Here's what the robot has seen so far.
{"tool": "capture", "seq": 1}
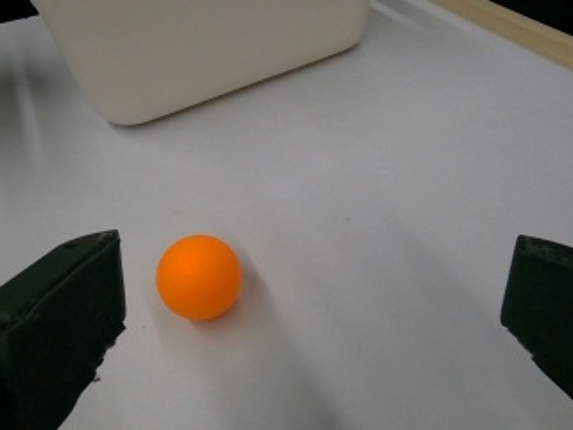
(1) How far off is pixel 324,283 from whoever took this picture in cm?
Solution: 20.5 centimetres
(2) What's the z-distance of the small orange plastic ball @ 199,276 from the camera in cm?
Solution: 17.1 centimetres
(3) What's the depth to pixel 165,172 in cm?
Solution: 26.0 centimetres
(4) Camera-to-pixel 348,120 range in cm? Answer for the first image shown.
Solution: 28.8 centimetres
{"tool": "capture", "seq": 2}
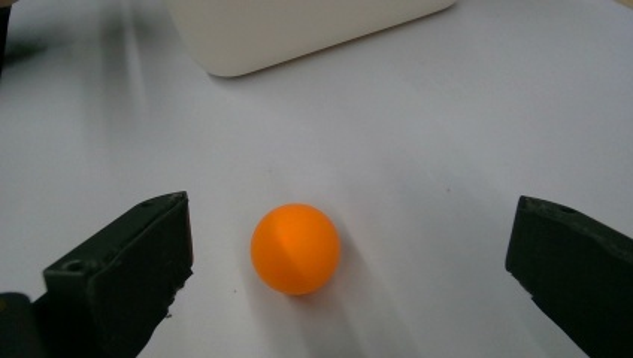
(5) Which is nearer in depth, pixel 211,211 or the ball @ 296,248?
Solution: the ball @ 296,248
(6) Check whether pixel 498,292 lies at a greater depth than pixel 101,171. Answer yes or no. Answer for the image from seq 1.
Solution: no
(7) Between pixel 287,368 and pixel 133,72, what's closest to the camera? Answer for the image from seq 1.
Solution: pixel 287,368
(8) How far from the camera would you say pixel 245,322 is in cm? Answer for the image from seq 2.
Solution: 15.1 centimetres
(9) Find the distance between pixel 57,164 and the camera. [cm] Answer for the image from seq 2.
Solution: 21.5 centimetres
